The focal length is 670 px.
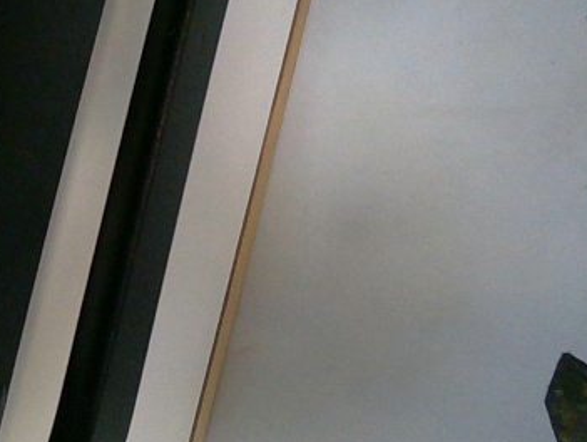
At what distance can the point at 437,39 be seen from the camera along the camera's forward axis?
0.867 ft

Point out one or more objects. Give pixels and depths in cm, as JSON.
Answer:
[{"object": "handle", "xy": [153, 169], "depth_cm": 9.3}]

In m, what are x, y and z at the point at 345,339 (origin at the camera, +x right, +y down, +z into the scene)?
(0.019, 0.044, 0.252)

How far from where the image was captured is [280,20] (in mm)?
254

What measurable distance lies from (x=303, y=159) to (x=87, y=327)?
0.186 meters

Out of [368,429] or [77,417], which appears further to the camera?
[368,429]

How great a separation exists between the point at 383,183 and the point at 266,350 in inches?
3.06

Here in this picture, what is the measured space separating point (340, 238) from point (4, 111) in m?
0.173

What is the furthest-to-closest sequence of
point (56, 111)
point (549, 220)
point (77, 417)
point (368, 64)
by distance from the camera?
point (368, 64) → point (549, 220) → point (56, 111) → point (77, 417)

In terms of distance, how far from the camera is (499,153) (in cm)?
25.1

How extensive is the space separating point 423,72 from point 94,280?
0.198 m

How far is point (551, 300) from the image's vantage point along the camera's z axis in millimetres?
237

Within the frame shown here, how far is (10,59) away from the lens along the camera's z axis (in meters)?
0.100

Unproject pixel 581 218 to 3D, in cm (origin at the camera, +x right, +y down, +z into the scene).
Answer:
(9.6, -0.1, 23.9)

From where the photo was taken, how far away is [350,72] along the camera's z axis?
0.889 feet

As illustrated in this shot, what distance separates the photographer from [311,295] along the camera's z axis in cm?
25.8

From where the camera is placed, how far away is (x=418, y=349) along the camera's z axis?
24.4cm

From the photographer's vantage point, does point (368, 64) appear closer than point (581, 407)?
No
